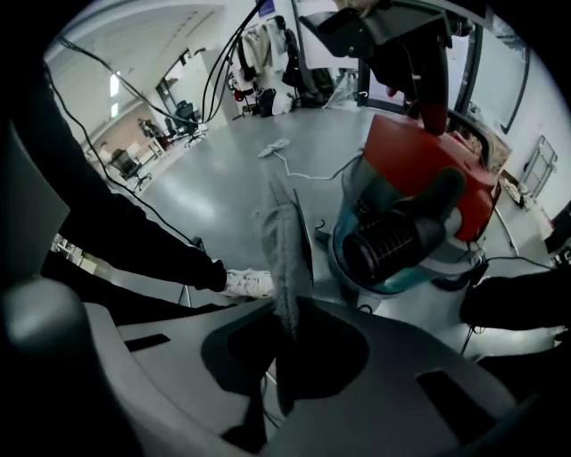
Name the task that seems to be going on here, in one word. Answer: Cleaning
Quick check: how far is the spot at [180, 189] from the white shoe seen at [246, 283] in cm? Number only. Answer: 117
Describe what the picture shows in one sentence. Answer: A wide-angle view from a gripper shows a grey cloth-like item between its jaws, a red machine with a black hose-like part, a person's white shoe, and a room with clothes hanging in the background.
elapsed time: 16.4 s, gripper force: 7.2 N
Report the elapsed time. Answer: 16.4 s
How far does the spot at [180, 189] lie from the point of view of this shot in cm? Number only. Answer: 102
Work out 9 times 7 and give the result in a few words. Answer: It is 63.
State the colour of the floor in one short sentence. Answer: The floor is grey.
